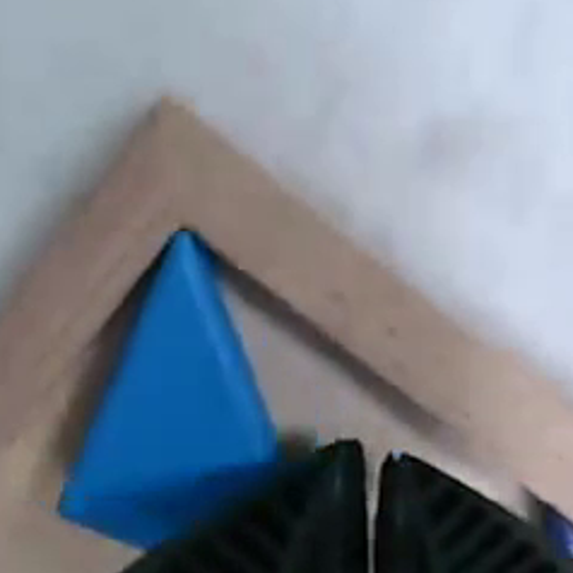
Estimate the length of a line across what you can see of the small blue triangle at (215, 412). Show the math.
Physical size ≈ 1.8 cm
Opposite edges: (116, 370), (275, 438)
Size in pixels = √((275 - 116)² + (438 - 370)²) = 173 px
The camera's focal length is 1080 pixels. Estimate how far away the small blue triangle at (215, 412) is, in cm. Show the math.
Distance from the camera = focal length · physical size / size in pixels = 1080 · 1.8 / 173 = 11.2 cm
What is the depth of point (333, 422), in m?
0.12
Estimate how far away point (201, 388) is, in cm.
11.3
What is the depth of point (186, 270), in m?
0.11
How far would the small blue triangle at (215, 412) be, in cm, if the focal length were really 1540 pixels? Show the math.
Distance from the camera = focal length · physical size / size in pixels = 1540 · 1.8 / 173 = 16.0 cm
